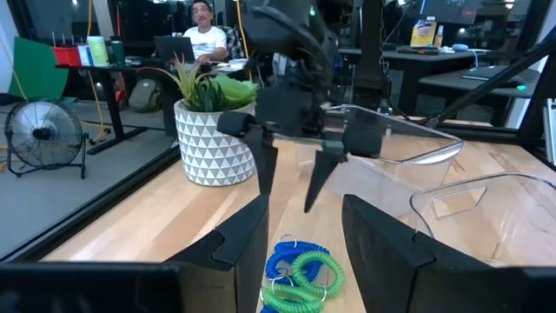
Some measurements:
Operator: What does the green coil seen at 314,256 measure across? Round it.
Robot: About 5 cm, judging by the image.
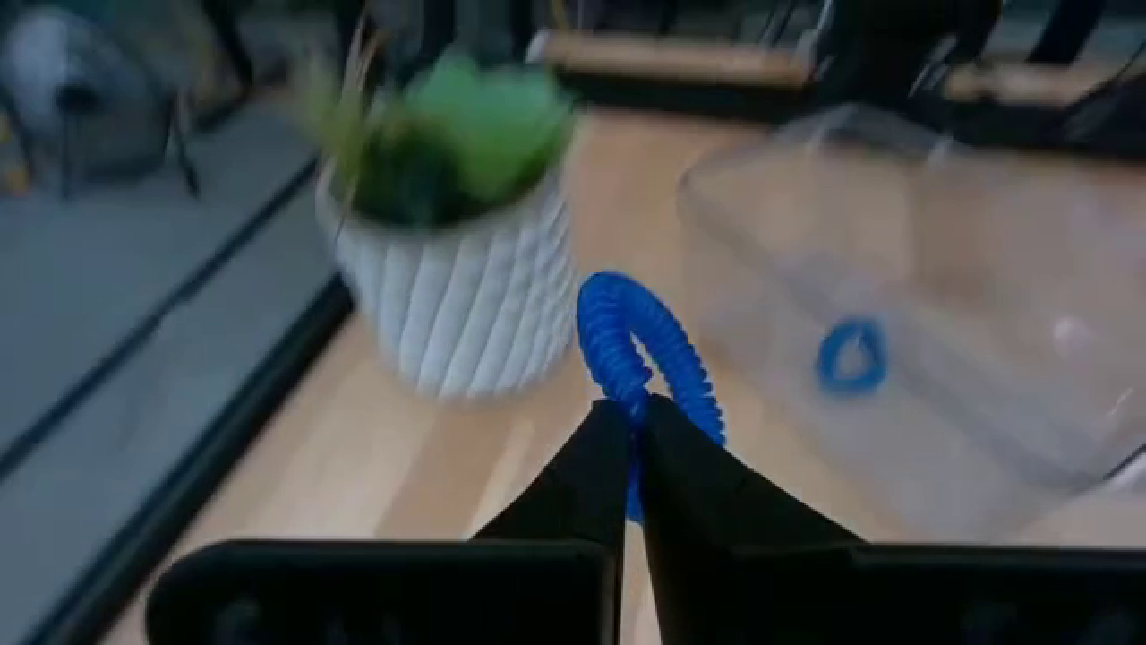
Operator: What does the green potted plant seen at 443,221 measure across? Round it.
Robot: About 13 cm, judging by the image.
